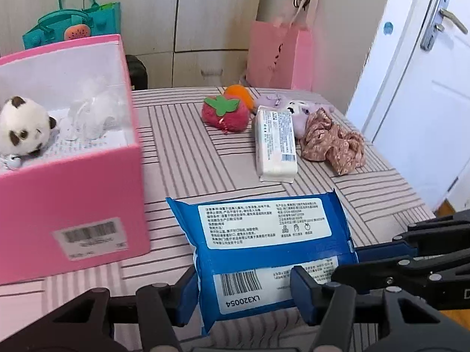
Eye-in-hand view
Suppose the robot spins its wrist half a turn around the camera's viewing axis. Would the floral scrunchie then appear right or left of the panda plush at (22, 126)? left
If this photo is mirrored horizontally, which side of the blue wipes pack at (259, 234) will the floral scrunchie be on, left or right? left
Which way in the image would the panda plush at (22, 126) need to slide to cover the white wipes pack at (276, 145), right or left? right
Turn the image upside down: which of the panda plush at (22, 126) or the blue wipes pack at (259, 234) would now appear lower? the panda plush
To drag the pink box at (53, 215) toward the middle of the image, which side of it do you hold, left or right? right
